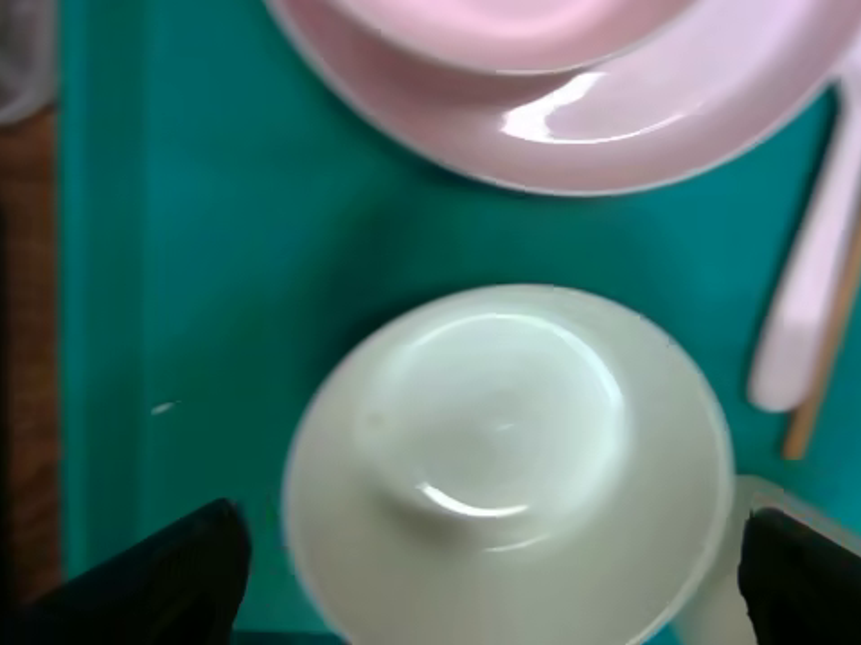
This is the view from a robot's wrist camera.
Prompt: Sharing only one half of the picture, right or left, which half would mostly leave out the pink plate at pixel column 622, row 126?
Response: Left

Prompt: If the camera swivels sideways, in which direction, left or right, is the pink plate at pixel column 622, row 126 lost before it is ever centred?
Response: Left

